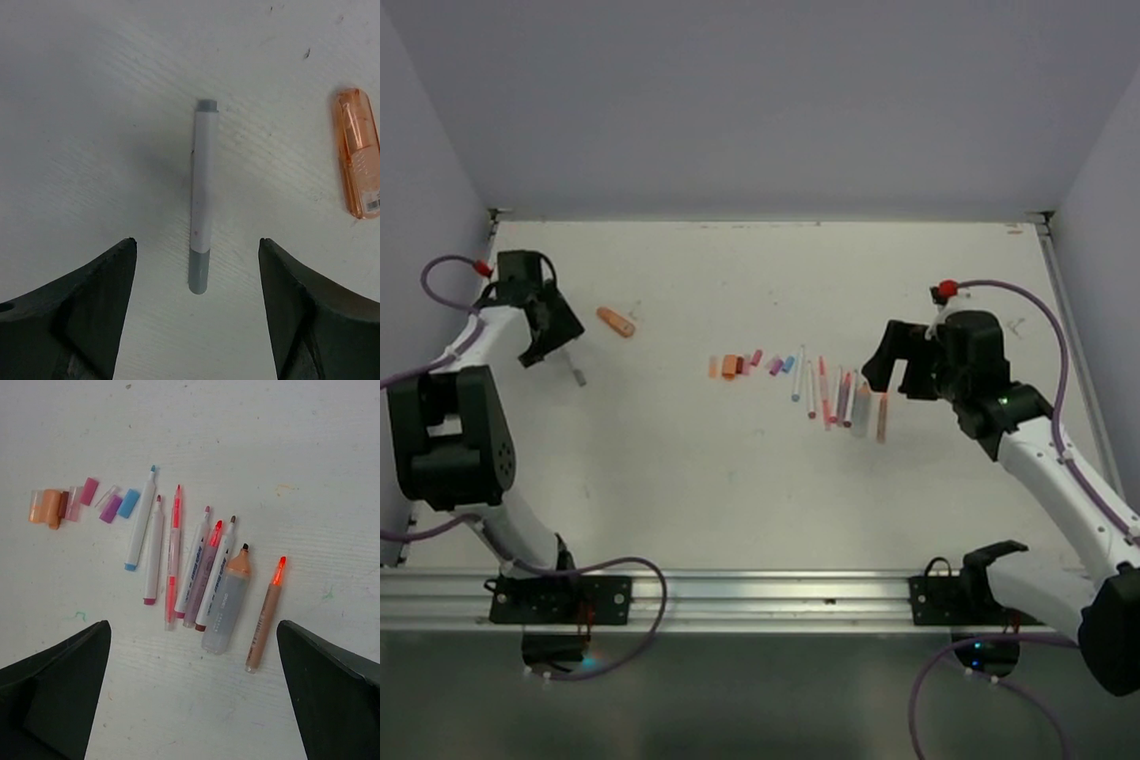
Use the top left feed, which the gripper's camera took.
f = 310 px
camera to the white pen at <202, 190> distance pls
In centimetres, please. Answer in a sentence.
The camera sees the white pen at <202, 190> at a depth of 19.4 centimetres.
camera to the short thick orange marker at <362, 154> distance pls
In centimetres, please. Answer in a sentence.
The camera sees the short thick orange marker at <362, 154> at a depth of 19.2 centimetres.
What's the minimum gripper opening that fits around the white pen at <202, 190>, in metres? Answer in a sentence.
The white pen at <202, 190> is roughly 0.013 metres across.
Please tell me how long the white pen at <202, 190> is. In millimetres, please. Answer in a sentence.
The longest visible dimension of the white pen at <202, 190> is 128 millimetres.
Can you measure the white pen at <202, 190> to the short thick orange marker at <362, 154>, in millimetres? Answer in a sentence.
The 3D distance between the white pen at <202, 190> and the short thick orange marker at <362, 154> comes to 103 millimetres.
